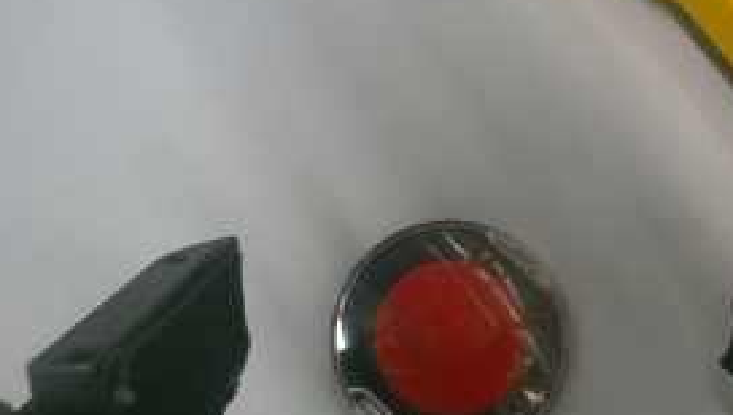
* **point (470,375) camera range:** 14.5 centimetres
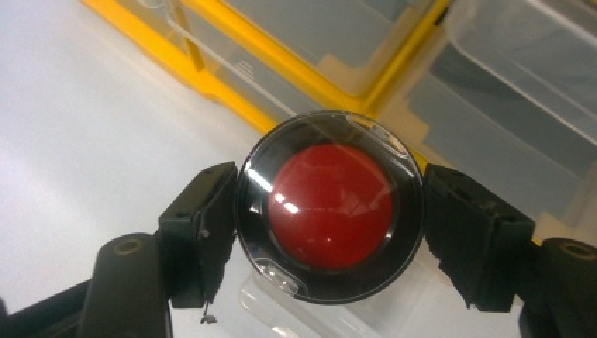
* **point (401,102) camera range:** 12.9 centimetres
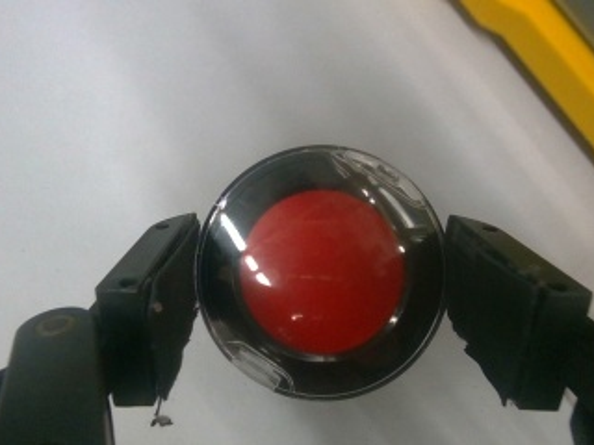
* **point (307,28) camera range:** 16.5 centimetres
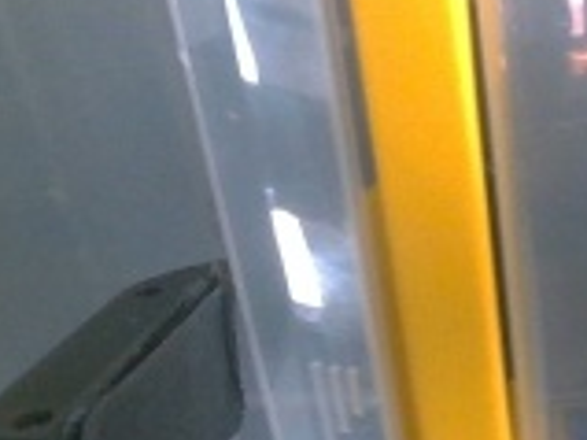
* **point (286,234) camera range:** 9.1 centimetres
